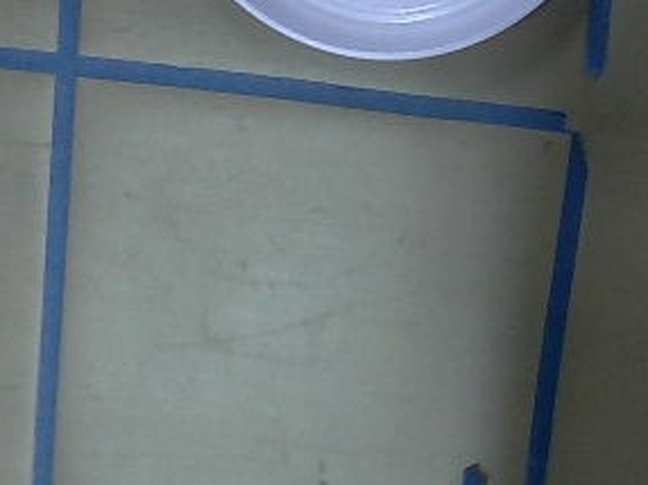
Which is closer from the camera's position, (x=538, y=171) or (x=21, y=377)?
(x=538, y=171)

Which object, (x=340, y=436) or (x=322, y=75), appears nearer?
(x=322, y=75)

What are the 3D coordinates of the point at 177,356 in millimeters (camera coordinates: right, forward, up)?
(-70, 518, -55)

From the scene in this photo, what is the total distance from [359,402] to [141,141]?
16.1 centimetres

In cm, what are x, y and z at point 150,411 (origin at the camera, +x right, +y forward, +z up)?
(-8.3, 52.6, -8.2)

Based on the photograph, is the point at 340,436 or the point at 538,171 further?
the point at 340,436

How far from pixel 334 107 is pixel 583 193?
0.403 feet

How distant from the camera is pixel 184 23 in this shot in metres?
0.484

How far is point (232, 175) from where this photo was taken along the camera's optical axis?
0.497 meters

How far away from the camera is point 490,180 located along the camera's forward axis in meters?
0.483

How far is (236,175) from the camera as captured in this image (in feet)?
1.629

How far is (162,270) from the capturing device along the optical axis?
1.674ft

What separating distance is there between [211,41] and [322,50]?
0.051 meters

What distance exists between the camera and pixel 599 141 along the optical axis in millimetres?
473

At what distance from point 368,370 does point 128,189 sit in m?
0.142

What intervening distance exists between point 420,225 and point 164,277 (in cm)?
12.4

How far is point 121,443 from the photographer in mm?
531

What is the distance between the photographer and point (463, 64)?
473mm

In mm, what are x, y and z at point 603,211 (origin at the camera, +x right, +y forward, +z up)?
(131, 480, 14)

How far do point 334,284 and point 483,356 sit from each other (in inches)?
3.14

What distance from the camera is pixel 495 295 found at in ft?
1.622
